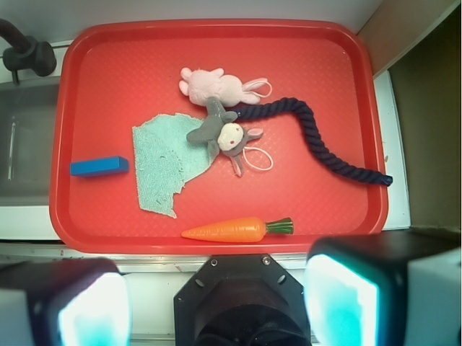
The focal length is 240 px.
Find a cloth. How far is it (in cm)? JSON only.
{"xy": [162, 162], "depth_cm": 28.6}
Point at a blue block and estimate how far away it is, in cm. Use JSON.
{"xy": [99, 166], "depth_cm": 26.2}
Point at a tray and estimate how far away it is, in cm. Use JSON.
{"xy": [339, 216], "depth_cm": 28.5}
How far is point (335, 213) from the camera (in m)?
0.28
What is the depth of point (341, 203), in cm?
28.6
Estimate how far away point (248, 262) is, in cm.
26.2
